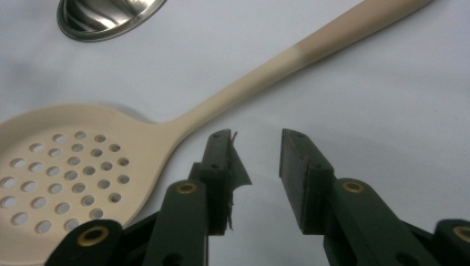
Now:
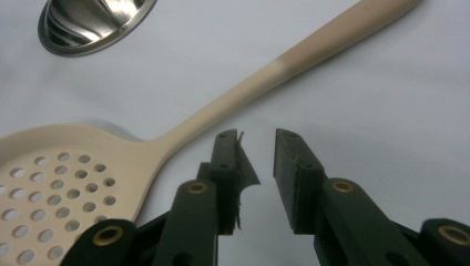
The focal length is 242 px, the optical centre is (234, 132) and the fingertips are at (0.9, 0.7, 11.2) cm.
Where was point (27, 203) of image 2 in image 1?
[45, 176]
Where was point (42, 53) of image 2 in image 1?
[61, 38]
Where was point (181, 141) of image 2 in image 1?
[194, 124]
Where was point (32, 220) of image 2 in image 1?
[50, 193]
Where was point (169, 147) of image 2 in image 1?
[182, 131]
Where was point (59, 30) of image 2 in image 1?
[77, 16]
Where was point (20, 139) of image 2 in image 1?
[40, 115]
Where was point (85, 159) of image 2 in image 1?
[101, 138]
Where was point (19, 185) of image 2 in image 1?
[38, 159]
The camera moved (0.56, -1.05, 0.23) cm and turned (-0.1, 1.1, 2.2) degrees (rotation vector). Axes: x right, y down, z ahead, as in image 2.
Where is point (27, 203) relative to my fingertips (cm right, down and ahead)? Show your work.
In image 1: (45, 176)
Lens distortion: small
Without the rotation = (45, 176) rotated by (0.1, -1.1, -2.2) degrees = (39, 184)
Parallax in y = 184 − 203 = -19 px
Pixels from centre = 184 − 132 = 52 px
Depth = (focal length × move down − pixels from centre × move ahead) / parallax = (242 × (-1.05) − 52 × 0.23) / (-19) = (-254.1 − 11.96) / (-19) = -266.06 / (-19) = 14.0 cm
Right of the camera = (x − centre x) × depth / focal length = (27 − 234) × 14.0 / 242 = -12.0 cm
Down from the camera = (y − centre y) × depth / focal length = (203 − 132) × 14.0 / 242 = 4.1 cm
Offset = (right, down, depth) − fingertips = (-12.0, 4.1, 14.0) − (0.9, 0.7, 11.2) = (-12.9, 3.4, 2.8) cm
Is that point where the fingertips would close? no
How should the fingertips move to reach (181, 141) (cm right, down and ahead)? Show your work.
In image 1: (194, 124)
Lens distortion: small
Without the rotation = (194, 124) rotated by (0.1, -1.1, -2.2) degrees = (189, 125)
Parallax in y = 125 − 141 = -16 px
Pixels from centre = 125 − 132 = -7 px
Depth = (focal length × move down − pixels from centre × move ahead) / parallax = (242 × (-1.05) − (-7) × 0.23) / (-16) = (-254.1 − (-1.61)) / (-16) = -252.49 / (-16) = 15.8 cm
Right of the camera = (x − centre x) × depth / focal length = (181 − 234) × 15.8 / 242 = -3.5 cm
Down from the camera = (y − centre y) × depth / focal length = (141 − 132) × 15.8 / 242 = 0.6 cm
Offset = (right, down, depth) − fingertips = (-3.5, 0.6, 15.8) − (0.9, 0.7, 11.2) = (-4.4, -0.1, 4.6) cm
Is that point where the fingertips would close? no
